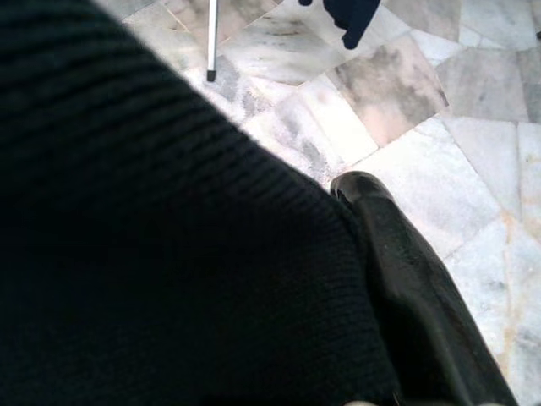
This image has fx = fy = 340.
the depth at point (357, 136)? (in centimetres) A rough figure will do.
94 cm from the camera.
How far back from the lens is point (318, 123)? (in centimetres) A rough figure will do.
Around 96 cm.
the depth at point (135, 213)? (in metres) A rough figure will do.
It's about 0.04 m away.
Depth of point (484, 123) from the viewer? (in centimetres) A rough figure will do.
Looks like 98 cm.
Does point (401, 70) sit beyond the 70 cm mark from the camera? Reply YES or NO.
YES
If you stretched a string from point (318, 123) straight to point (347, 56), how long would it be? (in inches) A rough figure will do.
I'd say 12 in.
